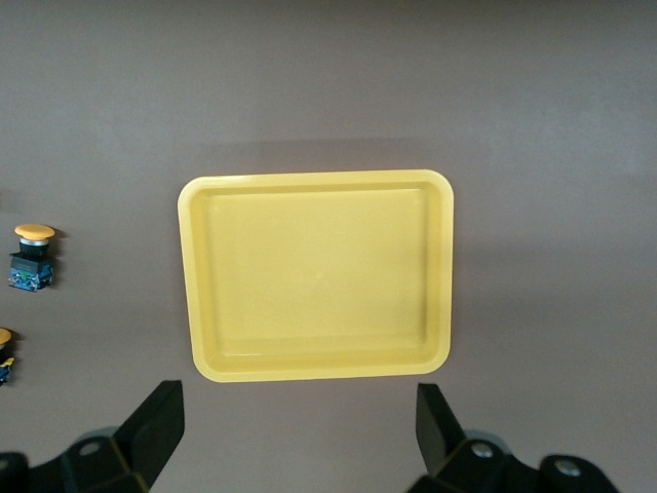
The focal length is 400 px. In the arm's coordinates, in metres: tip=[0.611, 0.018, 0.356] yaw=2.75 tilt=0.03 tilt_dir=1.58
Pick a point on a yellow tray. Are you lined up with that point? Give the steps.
Yellow tray: pixel (318, 272)
Where the gripper would land: (316, 254)
Gap right in the image ~ 0.002 m
Gap up in the image ~ -0.024 m
Image right, in the arm's axes = (cos(yaw), sin(yaw)) = (cos(2.75), sin(2.75)) = (-0.924, 0.382)
Image up, in the arm's axes = (-sin(yaw), cos(yaw)) = (-0.382, -0.924)
Move = gap right * image right + gap up * image up = 0.002 * (-0.924, 0.382) + (-0.024) * (-0.382, -0.924) = (0.007, 0.023) m
Goal = tip + move = (0.611, 0.018) + (0.007, 0.023) = (0.618, 0.041) m
Length of the move = sqrt(0.007**2 + 0.023**2) = 0.024 m
Lined up (within 0.02 m)? 0.024 >= 0.02, so no
